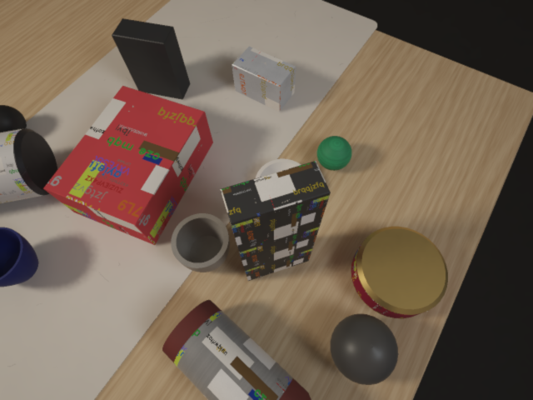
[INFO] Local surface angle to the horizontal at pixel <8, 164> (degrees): 34
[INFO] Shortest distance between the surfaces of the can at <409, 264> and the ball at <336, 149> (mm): 84
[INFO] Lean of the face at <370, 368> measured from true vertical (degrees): 54
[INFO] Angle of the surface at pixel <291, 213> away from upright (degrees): 0
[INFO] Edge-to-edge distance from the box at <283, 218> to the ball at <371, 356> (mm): 66
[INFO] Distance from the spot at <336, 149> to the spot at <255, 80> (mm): 138
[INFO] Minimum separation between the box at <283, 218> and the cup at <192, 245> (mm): 9
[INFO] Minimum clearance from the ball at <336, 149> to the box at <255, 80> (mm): 79
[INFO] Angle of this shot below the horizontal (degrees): 64
